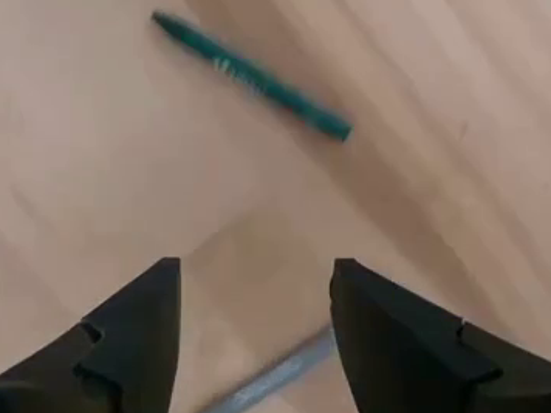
Quick sanity check: the green pen at pixel x=245, y=73 more than 38 cm out from the camera?
a. Yes
b. No
Answer:
b.
How far does the camera sit from the grey pen at pixel x=263, y=384?
a. 20.5 cm
b. 6.1 cm
c. 11.2 cm
Answer:
a.
Need depth of the spot at x=384, y=183 from the camera.
a. 14.0 cm
b. 21.2 cm
c. 9.2 cm
d. 32.1 cm
Answer:
b.
Checking: how far is the spot at x=331, y=365 from my camera right now?
a. 21.3 cm
b. 12.8 cm
Answer:
a.
Depth-wise, the spot at x=482, y=370 or the spot at x=201, y=300: which comes first?
a. the spot at x=482, y=370
b. the spot at x=201, y=300
Answer:
a.
Checking: how far is the spot at x=280, y=274 from my camera right now?
a. 152.3 cm
b. 20.6 cm
c. 78.2 cm
d. 40.1 cm
Answer:
b.
Checking: how far is the spot at x=341, y=407 from my camera right now?
a. 21.6 cm
b. 11.2 cm
c. 5.8 cm
d. 3.0 cm
Answer:
a.
